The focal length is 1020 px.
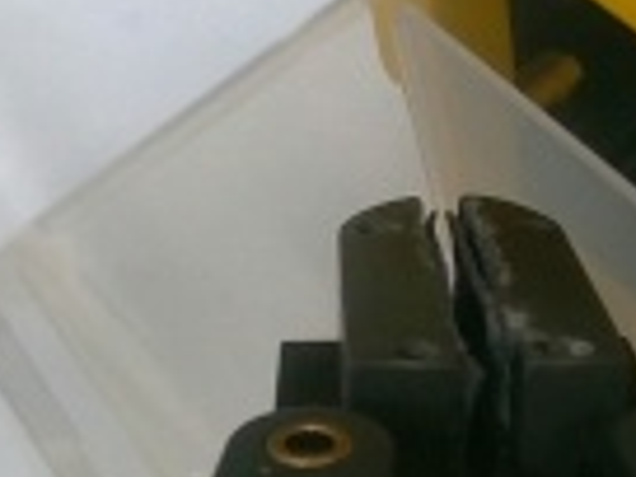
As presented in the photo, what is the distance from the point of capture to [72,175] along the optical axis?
0.954 feet

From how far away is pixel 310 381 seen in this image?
0.098 m

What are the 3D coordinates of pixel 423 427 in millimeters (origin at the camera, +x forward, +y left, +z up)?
(83, -9, -16)

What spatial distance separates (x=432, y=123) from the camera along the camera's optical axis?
0.176 metres

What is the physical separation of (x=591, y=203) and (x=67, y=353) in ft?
0.239

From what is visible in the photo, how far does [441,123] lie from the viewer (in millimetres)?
173

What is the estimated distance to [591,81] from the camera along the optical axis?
21.6cm

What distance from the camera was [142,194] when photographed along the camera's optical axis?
153 millimetres

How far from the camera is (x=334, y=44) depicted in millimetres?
158

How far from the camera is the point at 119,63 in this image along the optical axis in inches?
12.24

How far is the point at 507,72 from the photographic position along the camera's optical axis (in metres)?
0.195

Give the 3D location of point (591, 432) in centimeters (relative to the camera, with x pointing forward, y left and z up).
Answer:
(8.1, -2.2, -1.6)

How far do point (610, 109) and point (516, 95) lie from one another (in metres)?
0.087

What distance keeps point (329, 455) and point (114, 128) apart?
0.235m

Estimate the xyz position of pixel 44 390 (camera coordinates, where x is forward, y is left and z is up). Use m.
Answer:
(0.133, 0.035, -0.020)
